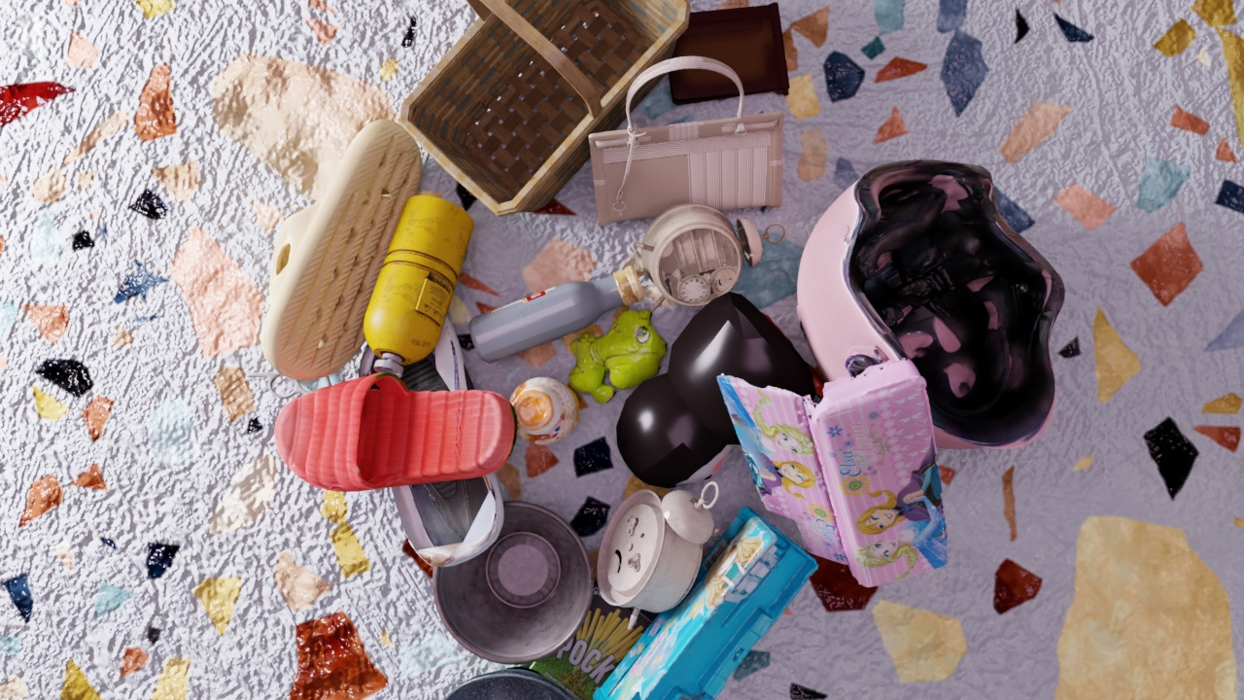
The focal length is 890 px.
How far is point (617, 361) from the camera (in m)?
0.83
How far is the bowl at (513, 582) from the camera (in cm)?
83.0
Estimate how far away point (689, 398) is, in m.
0.73
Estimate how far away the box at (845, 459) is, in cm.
71.2
